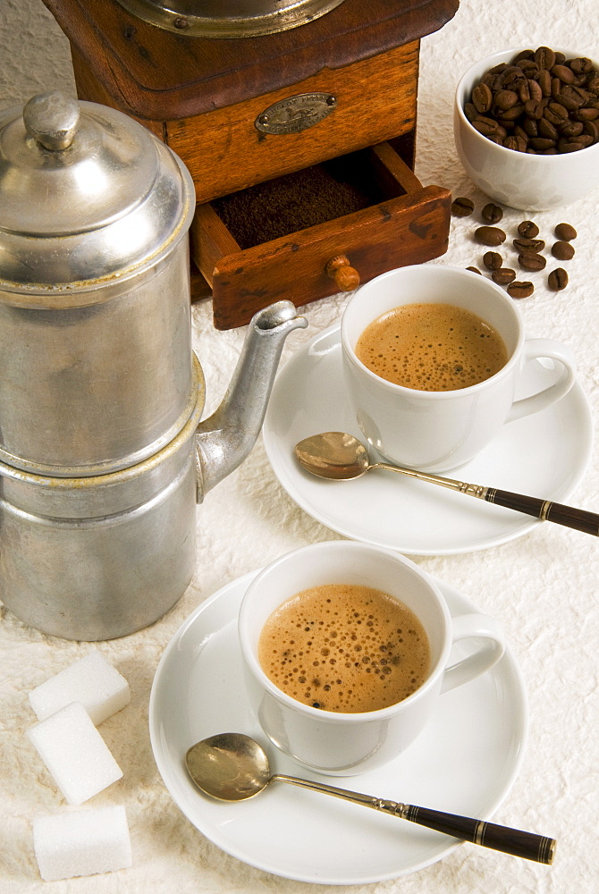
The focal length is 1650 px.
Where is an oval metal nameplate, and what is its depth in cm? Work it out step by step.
Position in the image: (296, 113)
Edges: (255, 125), (336, 100)
Apparent size = sqrt((336 - 255)^2 + (125 - 100)^2) = 85 px
Actual size ≈ 3.4 cm
Depth = focal length * actual size / apparent size = 1650 * 3.4 / 85 = 66.0 cm
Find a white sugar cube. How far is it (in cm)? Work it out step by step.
Position in the image: (74, 753)
Edges: (52, 714), (97, 792)
Apparent size = sqrt((97 - 52)^2 + (792 - 714)^2) = 90 px
Actual size ≈ 2.8 cm
Depth = focal length * actual size / apparent size = 1650 * 2.8 / 90 = 51.3 cm
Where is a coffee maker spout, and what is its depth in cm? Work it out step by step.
Position in the image: (244, 396)
Edges: (199, 501), (287, 301)
Apparent size = sqrt((287 - 199)^2 + (501 - 301)^2) = 219 px
Actual size ≈ 7.2 cm
Depth = focal length * actual size / apparent size = 1650 * 7.2 / 219 = 54.2 cm
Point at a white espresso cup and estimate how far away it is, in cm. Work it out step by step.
Position in the image: (367, 727)
Edges: (260, 721), (442, 600)
Apparent size = sqrt((442 - 260)^2 + (721 - 600)^2) = 219 px
Actual size ≈ 6.6 cm
Depth = focal length * actual size / apparent size = 1650 * 6.6 / 219 = 49.7 cm
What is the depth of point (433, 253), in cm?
69.7
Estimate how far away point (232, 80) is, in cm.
61.4
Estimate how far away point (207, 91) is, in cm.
61.0
